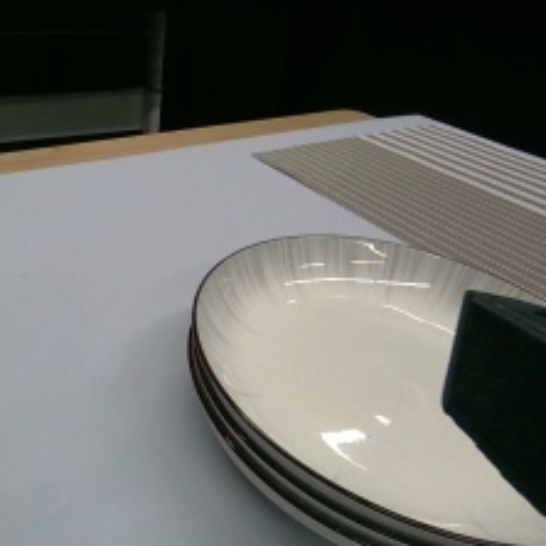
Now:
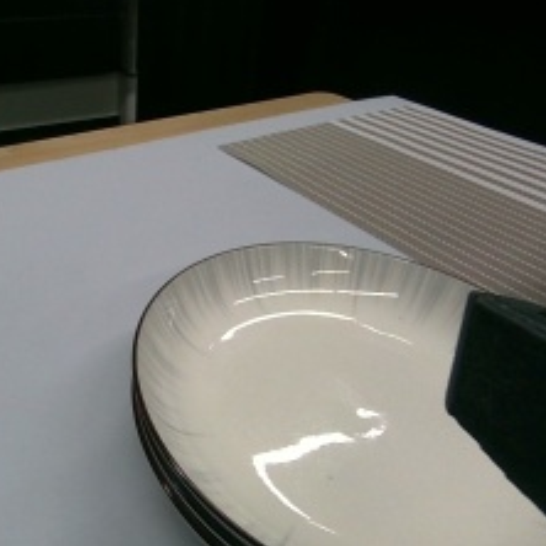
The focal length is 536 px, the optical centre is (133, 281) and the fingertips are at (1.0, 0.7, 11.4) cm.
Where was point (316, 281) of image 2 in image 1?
[352, 270]
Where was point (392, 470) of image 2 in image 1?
[430, 435]
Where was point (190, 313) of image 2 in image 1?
[238, 293]
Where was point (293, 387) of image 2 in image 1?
[336, 361]
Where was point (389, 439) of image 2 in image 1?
[427, 409]
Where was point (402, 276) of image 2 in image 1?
[433, 269]
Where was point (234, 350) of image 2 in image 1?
[280, 327]
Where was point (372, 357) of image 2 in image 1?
[407, 340]
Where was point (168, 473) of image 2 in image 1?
[232, 426]
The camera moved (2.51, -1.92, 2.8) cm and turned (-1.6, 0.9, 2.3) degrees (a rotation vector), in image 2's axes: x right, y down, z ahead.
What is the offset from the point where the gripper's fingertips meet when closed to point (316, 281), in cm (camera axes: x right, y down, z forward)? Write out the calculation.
In image 1: (352, 270)
Lens distortion: small
Without the rotation = (352, 270) rotated by (1.6, -0.9, -2.3) degrees = (342, 247)
Parallax in y = 247 - 281 = -34 px
Pixels from centre = 247 - 281 = -34 px
Depth = (focal length * move down - pixels from centre * move ahead) / parallax = (536 * (-1.92) - (-34) * 2.8) / (-34) = (-1029.12 - (-95.2)) / (-34) = -933.92 / (-34) = 27.5 cm
Right of the camera = (x - centre x) * depth / focal length = (316 - 133) * 27.5 / 536 = 9.4 cm
Down from the camera = (y - centre y) * depth / focal length = (281 - 281) * 27.5 / 536 = 0.0 cm
Offset = (right, down, depth) - fingertips = (9.4, 0.0, 27.5) - (1.0, 0.7, 11.4) = (8.4, -0.7, 16.1) cm
Between the fingers? no
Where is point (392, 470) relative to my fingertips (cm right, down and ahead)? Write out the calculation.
In image 1: (430, 435)
Lens distortion: small
Without the rotation = (430, 435) rotated by (1.6, -0.9, -2.3) degrees = (423, 406)
Parallax in y = 406 - 470 = -64 px
Pixels from centre = 406 - 281 = 125 px
Depth = (focal length * move down - pixels from centre * move ahead) / parallax = (536 * (-1.92) - 125 * 2.8) / (-64) = (-1029.12 - 350) / (-64) = -1379.12 / (-64) = 21.5 cm
Right of the camera = (x - centre x) * depth / focal length = (392 - 133) * 21.5 / 536 = 10.4 cm
Down from the camera = (y - centre y) * depth / focal length = (470 - 281) * 21.5 / 536 = 7.6 cm
Offset = (right, down, depth) - fingertips = (10.4, 7.6, 21.5) - (1.0, 0.7, 11.4) = (9.4, 6.9, 10.1) cm
Between the fingers? no
